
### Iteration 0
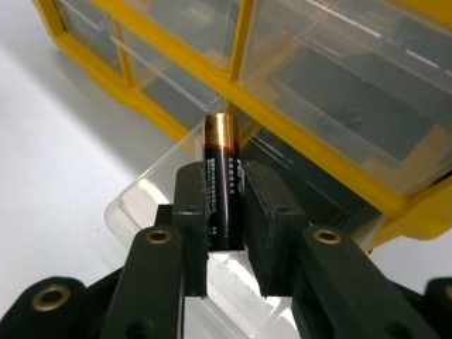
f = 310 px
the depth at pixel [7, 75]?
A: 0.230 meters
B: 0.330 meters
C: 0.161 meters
B

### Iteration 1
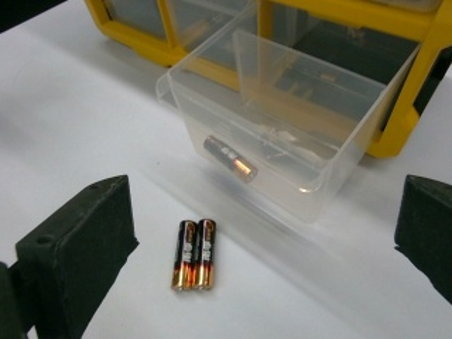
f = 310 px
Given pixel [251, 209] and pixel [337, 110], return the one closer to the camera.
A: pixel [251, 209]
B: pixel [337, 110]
B
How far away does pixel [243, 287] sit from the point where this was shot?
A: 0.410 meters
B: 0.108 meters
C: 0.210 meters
C

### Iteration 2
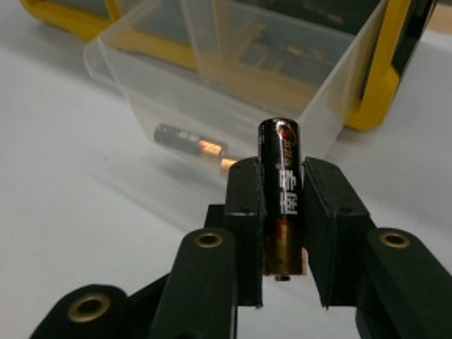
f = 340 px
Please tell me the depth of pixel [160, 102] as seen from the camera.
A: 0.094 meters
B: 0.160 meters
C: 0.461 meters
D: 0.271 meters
B
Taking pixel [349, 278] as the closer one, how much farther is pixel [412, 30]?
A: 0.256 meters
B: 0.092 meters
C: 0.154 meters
C

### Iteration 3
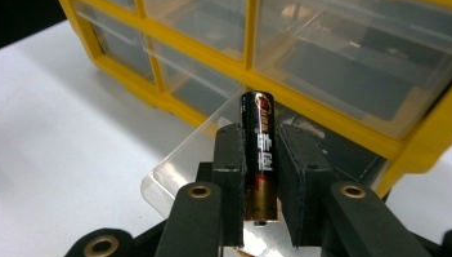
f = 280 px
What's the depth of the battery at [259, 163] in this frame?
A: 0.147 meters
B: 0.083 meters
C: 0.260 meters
B
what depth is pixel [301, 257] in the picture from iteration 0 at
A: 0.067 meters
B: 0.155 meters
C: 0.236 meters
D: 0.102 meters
A
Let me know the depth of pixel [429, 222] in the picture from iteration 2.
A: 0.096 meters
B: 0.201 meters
B
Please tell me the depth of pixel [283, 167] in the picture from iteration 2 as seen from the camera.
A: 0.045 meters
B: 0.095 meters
B
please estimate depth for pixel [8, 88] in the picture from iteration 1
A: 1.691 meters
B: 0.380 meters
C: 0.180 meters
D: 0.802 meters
B
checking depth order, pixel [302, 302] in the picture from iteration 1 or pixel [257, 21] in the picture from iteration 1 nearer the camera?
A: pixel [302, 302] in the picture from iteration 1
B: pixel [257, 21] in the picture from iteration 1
A
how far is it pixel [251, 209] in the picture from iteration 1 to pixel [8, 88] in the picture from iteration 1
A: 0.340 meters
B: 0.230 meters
A
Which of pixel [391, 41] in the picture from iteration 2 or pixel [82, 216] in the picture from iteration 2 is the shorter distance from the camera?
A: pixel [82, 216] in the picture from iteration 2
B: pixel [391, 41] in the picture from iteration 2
B
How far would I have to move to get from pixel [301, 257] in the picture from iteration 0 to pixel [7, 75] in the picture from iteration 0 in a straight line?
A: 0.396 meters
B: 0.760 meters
A
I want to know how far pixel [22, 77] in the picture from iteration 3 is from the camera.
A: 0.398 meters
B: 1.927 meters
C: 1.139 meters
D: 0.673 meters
A
